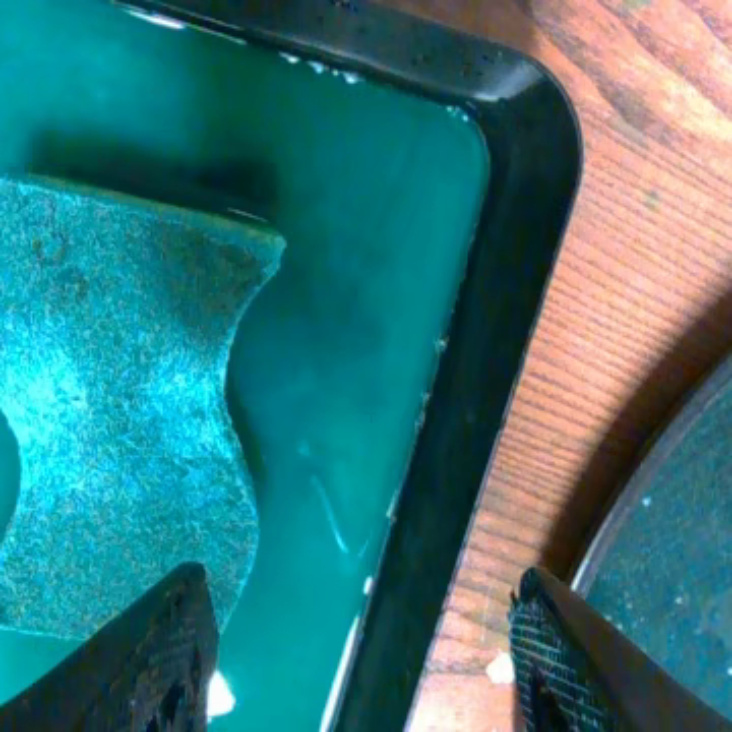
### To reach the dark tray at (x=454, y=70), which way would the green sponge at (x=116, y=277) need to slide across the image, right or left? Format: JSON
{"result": "right"}

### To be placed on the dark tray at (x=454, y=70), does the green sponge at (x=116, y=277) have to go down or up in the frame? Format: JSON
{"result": "up"}

